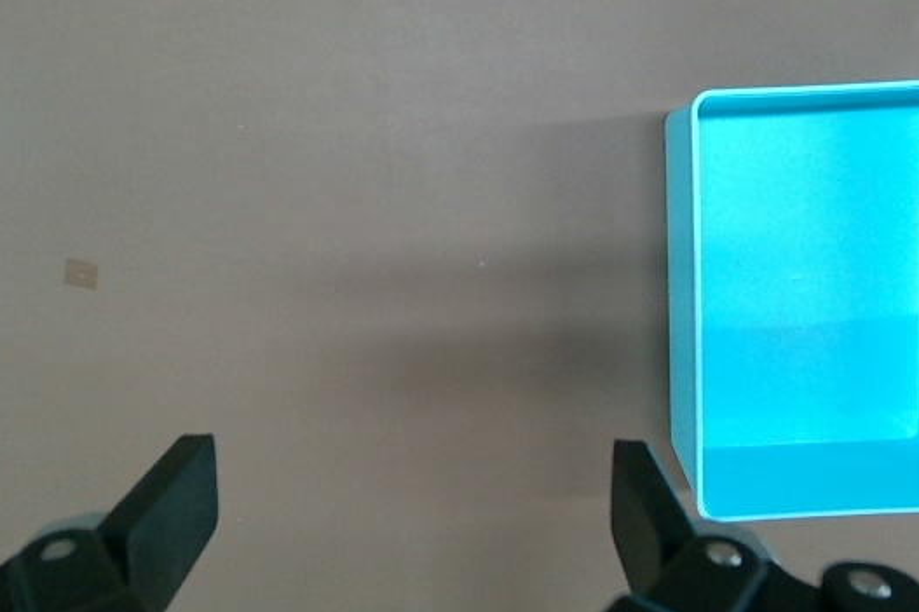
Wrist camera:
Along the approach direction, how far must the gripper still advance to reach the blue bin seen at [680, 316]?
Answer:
Looks like 14.8 in.
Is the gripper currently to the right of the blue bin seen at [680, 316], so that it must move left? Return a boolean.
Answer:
False
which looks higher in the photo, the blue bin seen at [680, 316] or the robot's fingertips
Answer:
The blue bin seen at [680, 316] is higher in the photo.
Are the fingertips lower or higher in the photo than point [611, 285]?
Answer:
In the photo, the fingertips appear lower than point [611, 285].
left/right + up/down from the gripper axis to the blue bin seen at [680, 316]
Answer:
Go 7.5 in right and 2.7 in down.
